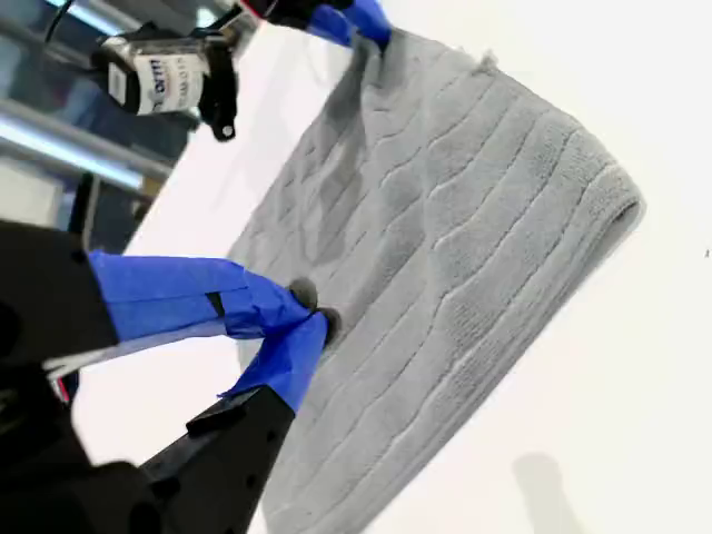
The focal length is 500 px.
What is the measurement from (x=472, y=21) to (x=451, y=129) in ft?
0.223

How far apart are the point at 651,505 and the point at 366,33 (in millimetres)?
289

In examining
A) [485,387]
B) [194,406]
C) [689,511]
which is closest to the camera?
[689,511]

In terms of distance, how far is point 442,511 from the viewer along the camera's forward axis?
0.212 meters

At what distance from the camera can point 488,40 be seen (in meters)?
0.260

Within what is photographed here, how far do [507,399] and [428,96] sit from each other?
0.165m

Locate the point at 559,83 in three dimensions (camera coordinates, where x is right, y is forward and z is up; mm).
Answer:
(87, 220, 79)

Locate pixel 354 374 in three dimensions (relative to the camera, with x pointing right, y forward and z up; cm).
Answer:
(-0.3, 25.8, -5.5)

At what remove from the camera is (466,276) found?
0.222 m

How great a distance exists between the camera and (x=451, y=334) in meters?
0.219

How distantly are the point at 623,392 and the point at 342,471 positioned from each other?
5.33 inches

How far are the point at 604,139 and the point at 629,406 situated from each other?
100 mm

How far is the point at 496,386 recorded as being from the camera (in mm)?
205

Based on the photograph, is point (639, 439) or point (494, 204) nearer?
point (639, 439)

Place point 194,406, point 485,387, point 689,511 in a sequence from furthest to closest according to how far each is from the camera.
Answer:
point 194,406 > point 485,387 > point 689,511

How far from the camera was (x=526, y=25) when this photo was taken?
24.5cm

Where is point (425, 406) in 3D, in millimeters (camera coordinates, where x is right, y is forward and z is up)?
(29, 221, -61)

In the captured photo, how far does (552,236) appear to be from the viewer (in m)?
0.200

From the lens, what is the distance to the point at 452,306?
0.221 meters

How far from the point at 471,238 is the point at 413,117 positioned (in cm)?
9.0

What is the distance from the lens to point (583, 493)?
0.564 ft

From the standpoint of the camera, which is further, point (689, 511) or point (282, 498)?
point (282, 498)
